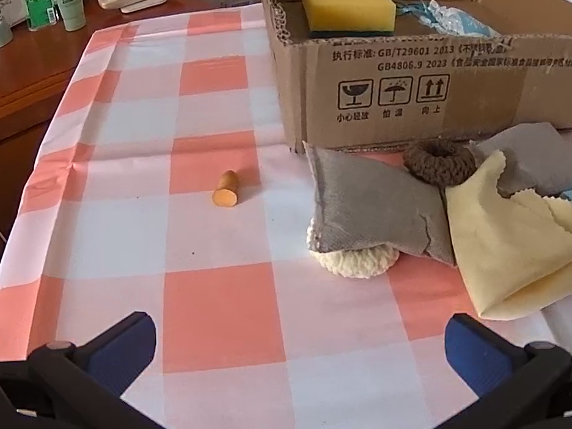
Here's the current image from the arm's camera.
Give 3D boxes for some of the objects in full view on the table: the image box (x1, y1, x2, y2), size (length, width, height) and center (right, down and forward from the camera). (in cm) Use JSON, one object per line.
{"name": "gray cloth pouch", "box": [306, 145, 455, 266], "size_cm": [6.9, 5.6, 2.9], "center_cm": [4.6, -0.2, 22.7]}

